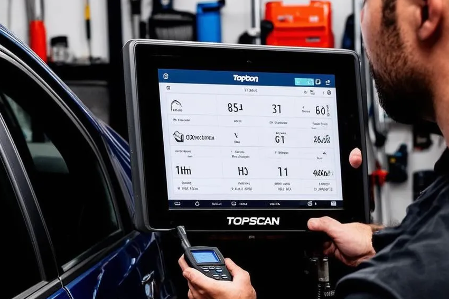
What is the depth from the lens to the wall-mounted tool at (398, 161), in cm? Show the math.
Opposite edges: (401, 144), (400, 183)
Actual size across the line of sight ≈ 29.7 cm
Size in the image = √((401 - 400)² + (183 - 144)²) = 39 px
Focal length ≈ 760 px
Depth = focal length × actual size / size in the image = 760 × 29.7 / 39 = 578.8 cm
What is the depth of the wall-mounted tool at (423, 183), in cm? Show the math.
Opposite edges: (416, 171), (416, 199)
Actual size across the line of sight ≈ 20.9 cm
Size in the image = 199 - 171 = 28 px
Depth = focal length × actual size / size in the image = 760 × 20.9 / 28 = 567.3 cm
